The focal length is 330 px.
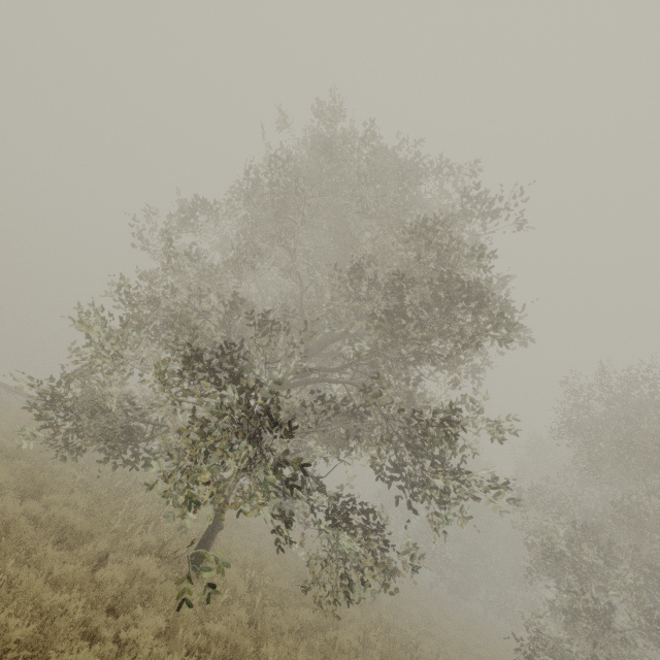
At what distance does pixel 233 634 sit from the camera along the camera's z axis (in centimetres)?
633

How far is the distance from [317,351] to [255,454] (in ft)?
19.6

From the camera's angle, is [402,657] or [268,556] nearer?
[402,657]

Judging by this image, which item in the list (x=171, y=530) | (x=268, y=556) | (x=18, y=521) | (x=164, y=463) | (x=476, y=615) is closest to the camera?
(x=18, y=521)

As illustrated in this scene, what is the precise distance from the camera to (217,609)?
6.82m

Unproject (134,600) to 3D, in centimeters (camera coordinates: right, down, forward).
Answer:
(-389, 538, 656)

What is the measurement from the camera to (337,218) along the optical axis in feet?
39.4

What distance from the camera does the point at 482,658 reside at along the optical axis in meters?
14.7

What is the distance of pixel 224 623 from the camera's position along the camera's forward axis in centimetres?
671

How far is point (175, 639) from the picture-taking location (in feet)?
18.4

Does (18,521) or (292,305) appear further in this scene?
(292,305)

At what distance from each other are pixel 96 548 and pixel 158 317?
5746 millimetres

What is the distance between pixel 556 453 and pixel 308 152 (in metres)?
34.2

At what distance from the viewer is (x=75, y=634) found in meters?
4.38

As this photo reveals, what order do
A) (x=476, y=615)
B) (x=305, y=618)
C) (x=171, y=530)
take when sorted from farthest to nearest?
1. (x=476, y=615)
2. (x=171, y=530)
3. (x=305, y=618)

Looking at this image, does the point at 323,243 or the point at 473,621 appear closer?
the point at 323,243

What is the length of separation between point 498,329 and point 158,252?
352 inches

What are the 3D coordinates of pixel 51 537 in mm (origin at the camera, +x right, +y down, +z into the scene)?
(-5795, 4317, 6855)

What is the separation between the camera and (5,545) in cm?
534

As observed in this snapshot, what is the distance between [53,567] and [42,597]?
2.13 meters

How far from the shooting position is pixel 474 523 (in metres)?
31.3

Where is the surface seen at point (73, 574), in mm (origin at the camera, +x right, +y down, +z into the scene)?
(-4132, 3949, 5320)

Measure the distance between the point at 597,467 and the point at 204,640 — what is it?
16253 millimetres
